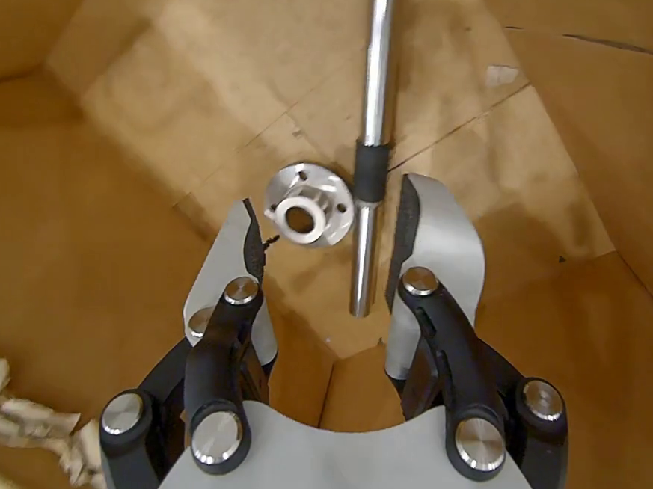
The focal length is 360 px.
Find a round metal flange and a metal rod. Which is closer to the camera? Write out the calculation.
Round metal flange: at (310, 214), depth ≈ 21.2 cm
Metal rod: at (378, 57), depth ≈ 16.3 cm
Comparison: 16.3 < 21.2
Closer: metal rod
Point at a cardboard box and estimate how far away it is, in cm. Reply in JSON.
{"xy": [91, 276], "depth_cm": 18.2}
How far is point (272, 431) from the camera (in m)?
0.062
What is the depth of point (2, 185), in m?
0.168
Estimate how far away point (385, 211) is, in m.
0.217
